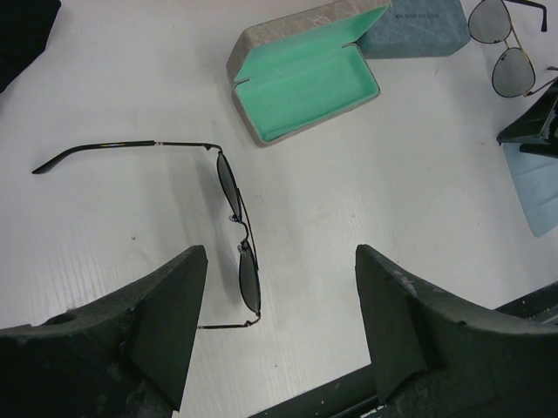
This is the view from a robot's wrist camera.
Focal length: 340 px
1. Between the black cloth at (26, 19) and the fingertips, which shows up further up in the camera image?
the black cloth at (26, 19)
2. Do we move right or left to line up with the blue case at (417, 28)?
right
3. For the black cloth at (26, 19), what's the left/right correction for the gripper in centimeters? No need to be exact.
19 left
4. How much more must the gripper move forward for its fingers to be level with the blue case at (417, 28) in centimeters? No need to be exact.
33
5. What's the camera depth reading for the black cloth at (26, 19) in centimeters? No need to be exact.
26
